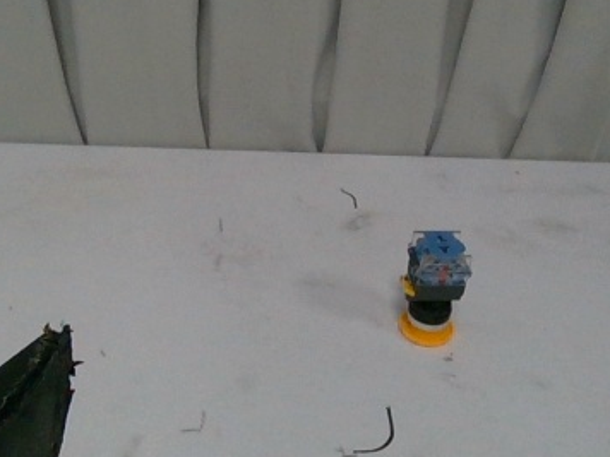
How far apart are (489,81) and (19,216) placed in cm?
44.0

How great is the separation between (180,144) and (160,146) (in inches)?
0.83

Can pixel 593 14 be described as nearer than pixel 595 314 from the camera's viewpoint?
No

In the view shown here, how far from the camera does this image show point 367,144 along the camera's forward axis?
2.258 ft

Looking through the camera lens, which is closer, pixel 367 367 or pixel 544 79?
pixel 367 367

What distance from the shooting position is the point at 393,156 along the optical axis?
2.295 ft

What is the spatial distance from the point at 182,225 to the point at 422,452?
0.913ft

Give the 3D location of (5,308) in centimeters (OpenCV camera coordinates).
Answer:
(-21.1, 5.7, 47.8)

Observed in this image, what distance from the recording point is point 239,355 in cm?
45.5

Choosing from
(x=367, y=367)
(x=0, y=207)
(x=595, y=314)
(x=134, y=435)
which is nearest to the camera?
(x=134, y=435)

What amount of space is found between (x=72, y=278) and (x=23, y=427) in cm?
45.0

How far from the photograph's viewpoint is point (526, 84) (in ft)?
2.135

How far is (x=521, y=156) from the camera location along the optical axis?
0.706 meters

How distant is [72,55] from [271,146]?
209mm

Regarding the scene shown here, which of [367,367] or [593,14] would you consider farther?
[593,14]

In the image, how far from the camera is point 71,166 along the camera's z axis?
64.8 cm

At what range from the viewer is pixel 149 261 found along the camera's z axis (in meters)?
0.534

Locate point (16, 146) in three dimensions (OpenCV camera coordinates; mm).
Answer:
(-291, -83, 674)

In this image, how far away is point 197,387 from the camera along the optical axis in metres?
0.430

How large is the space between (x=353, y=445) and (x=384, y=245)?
0.205 metres

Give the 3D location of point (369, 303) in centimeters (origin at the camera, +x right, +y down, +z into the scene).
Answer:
(4.7, 5.5, 50.7)

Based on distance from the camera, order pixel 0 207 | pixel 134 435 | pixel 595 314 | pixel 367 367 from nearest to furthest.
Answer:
pixel 134 435 < pixel 367 367 < pixel 595 314 < pixel 0 207

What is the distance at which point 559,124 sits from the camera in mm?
677
